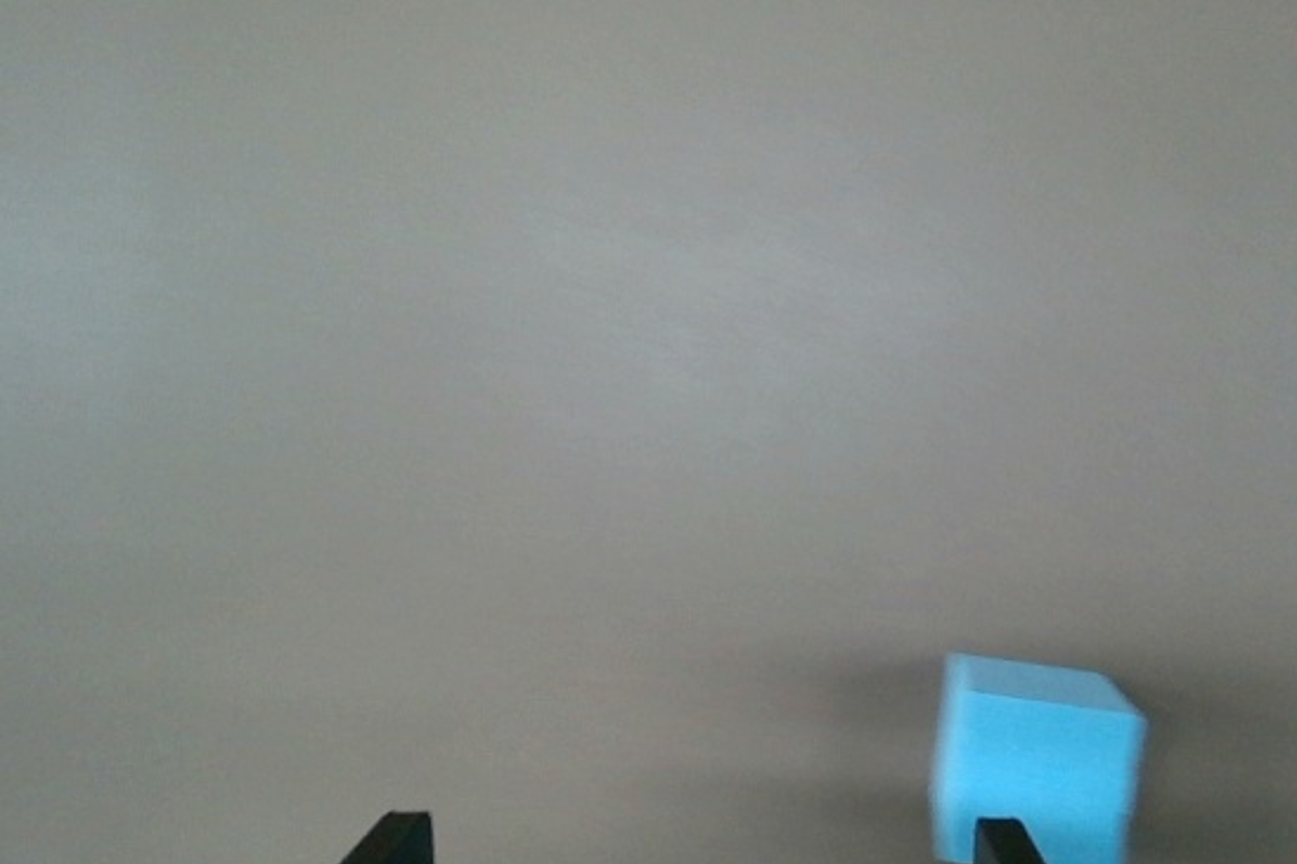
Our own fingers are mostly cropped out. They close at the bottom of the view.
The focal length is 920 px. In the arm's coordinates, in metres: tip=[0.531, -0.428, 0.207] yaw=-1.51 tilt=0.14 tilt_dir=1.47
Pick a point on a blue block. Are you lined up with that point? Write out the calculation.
Blue block: pixel (1037, 742)
Spot straight below the gripper: (814, 604)
Gap right in the picture: about 0.081 m
Gap up in the picture: about -0.036 m
Picture right, in the arm's axes = (cos(yaw), sin(yaw)) = (cos(-1.51), sin(-1.51)) = (0.061, -0.998)
Picture up, in the arm's axes = (-sin(yaw), cos(yaw)) = (0.998, 0.061)
Move = gap right * picture right + gap up * picture up = 0.081 * (0.061, -0.998) + (-0.036) * (0.998, 0.061) = (-0.031, -0.083) m
Goal = tip + move = (0.531, -0.428) + (-0.031, -0.083) = (0.500, -0.511) m
Distance to move = sqrt((-0.031)^2 + (-0.083)^2) = 0.089 m
Lined up (within 0.02 m)? 0.089 >= 0.02, so no
